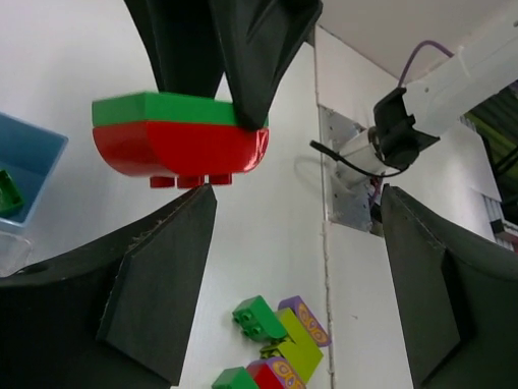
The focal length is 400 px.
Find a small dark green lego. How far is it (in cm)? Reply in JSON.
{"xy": [259, 322], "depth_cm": 38.4}
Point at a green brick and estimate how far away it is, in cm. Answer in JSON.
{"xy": [145, 106], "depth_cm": 12.5}
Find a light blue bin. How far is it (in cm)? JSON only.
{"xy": [27, 150], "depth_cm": 30.9}
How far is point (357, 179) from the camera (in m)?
0.597
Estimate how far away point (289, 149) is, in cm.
56.7
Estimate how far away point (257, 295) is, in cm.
39.7
